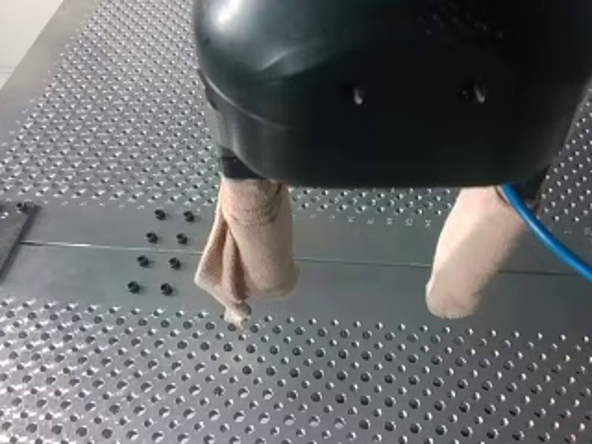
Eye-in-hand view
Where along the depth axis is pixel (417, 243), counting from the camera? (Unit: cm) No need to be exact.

56 centimetres

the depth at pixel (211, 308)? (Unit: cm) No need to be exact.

52 centimetres

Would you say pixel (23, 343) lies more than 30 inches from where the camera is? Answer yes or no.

no

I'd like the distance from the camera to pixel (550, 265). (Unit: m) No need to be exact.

0.53 metres

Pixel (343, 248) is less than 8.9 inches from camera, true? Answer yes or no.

no

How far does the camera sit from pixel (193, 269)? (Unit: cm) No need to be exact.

55 centimetres

